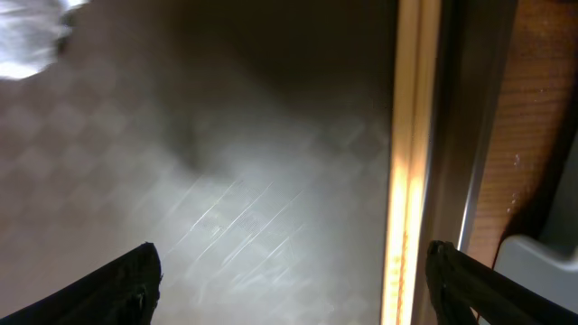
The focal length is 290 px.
Distance, please: fingertips to the brown tray at pixel (226, 181). (Unit: millimetres) Roughly is fine. Answer in JSON.
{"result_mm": 54}
Fingertips to the chopsticks at pixel (408, 135), what's the distance? (Unit: millimetres) Roughly is fine. Answer in JSON.
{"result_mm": 79}
